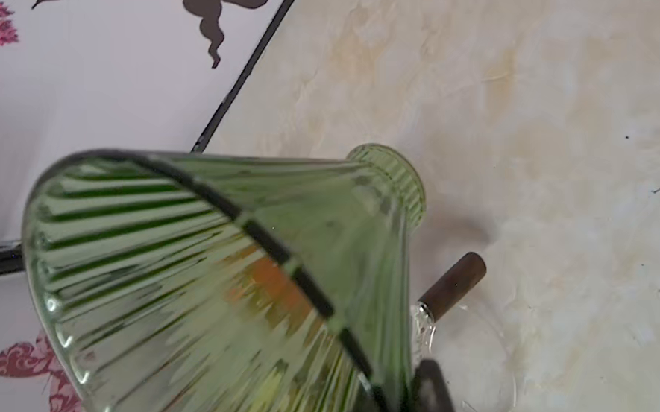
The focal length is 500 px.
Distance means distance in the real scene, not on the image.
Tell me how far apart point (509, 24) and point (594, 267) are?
19.3cm

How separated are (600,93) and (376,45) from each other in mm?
247

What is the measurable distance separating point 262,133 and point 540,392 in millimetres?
457

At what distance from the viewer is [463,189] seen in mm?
453

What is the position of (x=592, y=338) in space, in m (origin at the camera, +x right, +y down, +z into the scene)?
(0.200, 0.092, 0.379)

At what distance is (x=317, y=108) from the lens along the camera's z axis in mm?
611

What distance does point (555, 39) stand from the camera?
0.36 meters

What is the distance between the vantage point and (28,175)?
2.726 feet

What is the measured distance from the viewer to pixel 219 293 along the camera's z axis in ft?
0.48

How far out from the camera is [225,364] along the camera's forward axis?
14.9 cm

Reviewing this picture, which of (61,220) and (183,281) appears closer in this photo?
(61,220)

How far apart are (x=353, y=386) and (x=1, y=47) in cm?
64.5

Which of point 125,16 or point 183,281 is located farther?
point 125,16

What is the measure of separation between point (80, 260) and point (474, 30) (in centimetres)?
37.8

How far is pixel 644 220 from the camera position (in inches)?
13.09

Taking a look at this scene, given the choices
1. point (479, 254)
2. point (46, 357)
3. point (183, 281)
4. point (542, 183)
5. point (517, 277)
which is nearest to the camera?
point (183, 281)

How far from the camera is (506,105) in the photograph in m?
0.41

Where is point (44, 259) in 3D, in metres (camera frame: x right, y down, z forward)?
(-0.061, 0.009, 0.124)

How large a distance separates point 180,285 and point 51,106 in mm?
683

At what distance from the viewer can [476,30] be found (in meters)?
0.42

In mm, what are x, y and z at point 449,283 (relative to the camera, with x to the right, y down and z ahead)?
(95, 54, 399)

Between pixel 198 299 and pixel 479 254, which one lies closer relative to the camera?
pixel 198 299

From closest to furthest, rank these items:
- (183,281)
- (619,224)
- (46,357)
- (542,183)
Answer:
(183,281), (619,224), (542,183), (46,357)
